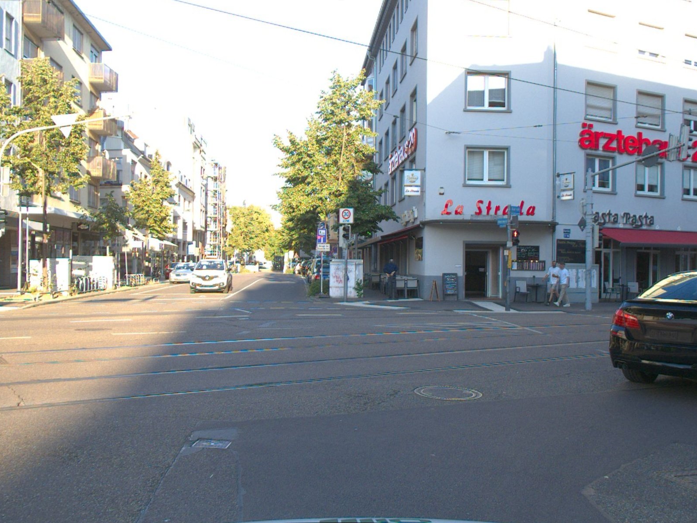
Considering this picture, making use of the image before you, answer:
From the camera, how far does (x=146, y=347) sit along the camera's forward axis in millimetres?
12272

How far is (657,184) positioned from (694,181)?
2.64 m

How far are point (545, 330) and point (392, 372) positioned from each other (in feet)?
25.7

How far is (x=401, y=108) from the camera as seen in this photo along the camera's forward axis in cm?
3813

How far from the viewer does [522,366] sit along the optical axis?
1033 centimetres

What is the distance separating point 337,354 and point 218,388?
11.0 ft

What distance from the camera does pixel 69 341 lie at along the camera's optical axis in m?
12.8

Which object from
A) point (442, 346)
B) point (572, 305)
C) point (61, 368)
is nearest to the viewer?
point (61, 368)

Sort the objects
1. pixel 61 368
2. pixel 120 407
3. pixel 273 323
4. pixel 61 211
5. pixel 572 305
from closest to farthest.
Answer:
pixel 120 407 → pixel 61 368 → pixel 273 323 → pixel 572 305 → pixel 61 211

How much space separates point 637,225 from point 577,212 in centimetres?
371

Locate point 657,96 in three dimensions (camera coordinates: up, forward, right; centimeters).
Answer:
(756, 3389, 1482)

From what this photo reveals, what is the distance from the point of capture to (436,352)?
11906mm

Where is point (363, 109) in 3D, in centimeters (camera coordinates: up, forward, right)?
(699, 3393, 70)

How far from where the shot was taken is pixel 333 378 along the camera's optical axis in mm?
9060

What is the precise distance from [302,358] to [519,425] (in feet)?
15.9

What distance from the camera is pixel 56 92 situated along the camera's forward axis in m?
27.8

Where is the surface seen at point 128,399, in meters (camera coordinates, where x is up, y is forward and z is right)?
(-1.40, 7.51, -2.35)

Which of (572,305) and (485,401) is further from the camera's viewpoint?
(572,305)

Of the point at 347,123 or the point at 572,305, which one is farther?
the point at 347,123

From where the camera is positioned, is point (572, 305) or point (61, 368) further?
point (572, 305)

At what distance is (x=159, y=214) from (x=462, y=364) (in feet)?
131

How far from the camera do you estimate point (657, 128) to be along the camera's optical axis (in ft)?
112

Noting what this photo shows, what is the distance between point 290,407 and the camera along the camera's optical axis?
7.23 meters
